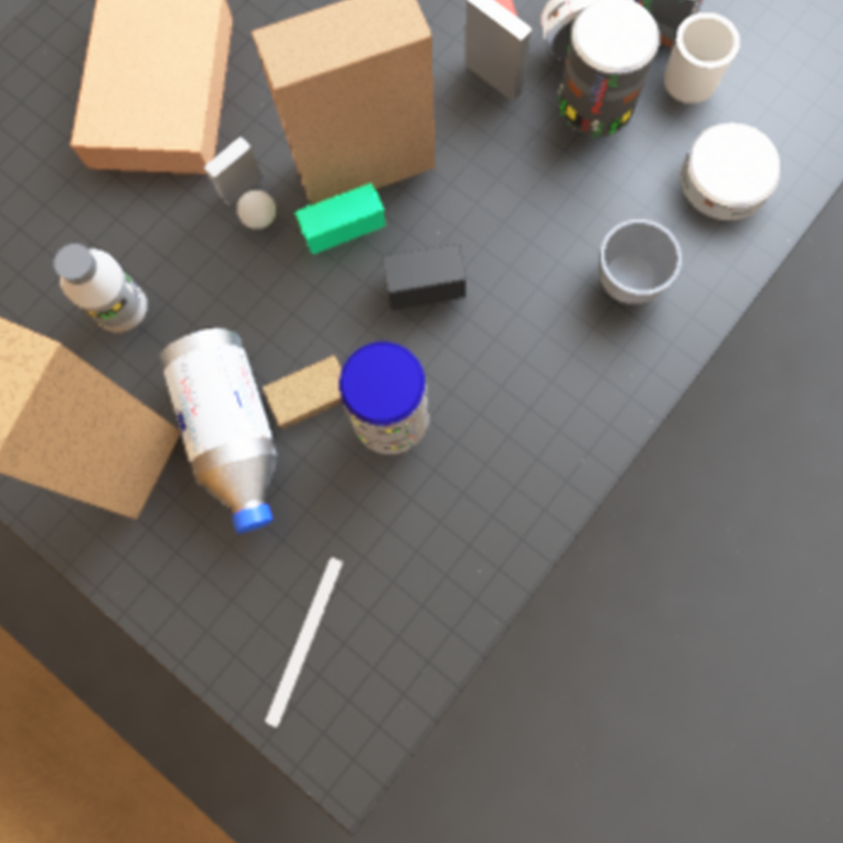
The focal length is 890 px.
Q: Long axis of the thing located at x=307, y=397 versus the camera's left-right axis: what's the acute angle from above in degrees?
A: 25°.
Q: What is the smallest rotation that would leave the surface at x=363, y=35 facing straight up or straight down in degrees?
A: 0°.
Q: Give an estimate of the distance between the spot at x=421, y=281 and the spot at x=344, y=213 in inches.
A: 3.9 inches.
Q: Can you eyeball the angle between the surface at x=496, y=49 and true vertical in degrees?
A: 0°.
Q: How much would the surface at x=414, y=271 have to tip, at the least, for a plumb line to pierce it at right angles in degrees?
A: 0°.
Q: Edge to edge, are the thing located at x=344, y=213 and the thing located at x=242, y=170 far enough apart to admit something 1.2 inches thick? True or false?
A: True.
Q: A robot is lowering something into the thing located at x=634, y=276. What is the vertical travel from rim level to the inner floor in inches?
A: 1.9 inches.
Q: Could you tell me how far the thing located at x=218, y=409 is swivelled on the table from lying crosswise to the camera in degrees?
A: 70°.
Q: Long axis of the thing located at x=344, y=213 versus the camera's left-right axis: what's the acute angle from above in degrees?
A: 23°.
